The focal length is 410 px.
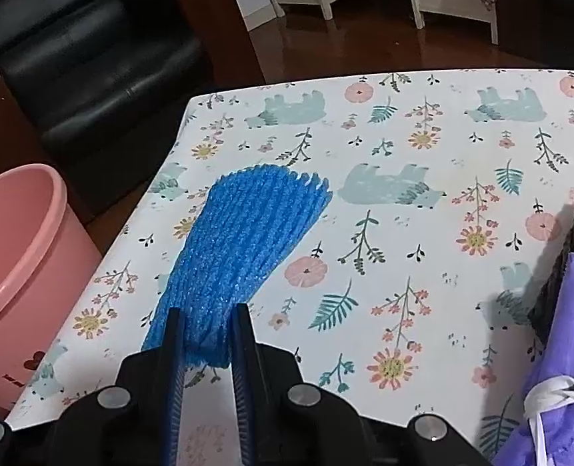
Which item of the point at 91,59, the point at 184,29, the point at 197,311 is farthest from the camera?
the point at 91,59

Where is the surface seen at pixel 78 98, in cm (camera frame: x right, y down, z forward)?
(-58.2, -38.6, 101.1)

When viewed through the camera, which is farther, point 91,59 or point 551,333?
point 91,59

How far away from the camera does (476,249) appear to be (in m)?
0.21

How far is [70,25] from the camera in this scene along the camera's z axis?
1211 mm

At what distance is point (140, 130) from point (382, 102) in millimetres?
957

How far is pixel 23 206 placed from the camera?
14.29 inches

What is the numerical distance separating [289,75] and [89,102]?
0.80 meters

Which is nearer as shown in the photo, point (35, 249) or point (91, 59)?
point (35, 249)

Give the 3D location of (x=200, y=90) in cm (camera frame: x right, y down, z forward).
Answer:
(-25.4, -43.5, 117.4)

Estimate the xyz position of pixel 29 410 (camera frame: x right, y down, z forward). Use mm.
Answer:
(-142, 106, 186)

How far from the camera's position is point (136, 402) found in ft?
0.24

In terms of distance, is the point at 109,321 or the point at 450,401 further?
the point at 109,321

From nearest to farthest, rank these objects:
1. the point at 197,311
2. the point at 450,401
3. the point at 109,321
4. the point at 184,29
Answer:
the point at 197,311, the point at 450,401, the point at 109,321, the point at 184,29

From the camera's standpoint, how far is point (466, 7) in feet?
4.23

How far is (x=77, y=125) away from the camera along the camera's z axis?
38.09 inches

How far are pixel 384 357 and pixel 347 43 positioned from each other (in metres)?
1.67

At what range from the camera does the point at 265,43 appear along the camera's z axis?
1.83m

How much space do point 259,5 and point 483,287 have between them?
87.49 inches

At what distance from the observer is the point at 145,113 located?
1080 mm

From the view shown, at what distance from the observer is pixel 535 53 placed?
1127mm

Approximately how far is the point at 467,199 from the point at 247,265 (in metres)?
0.15

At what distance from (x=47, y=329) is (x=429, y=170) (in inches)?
11.41
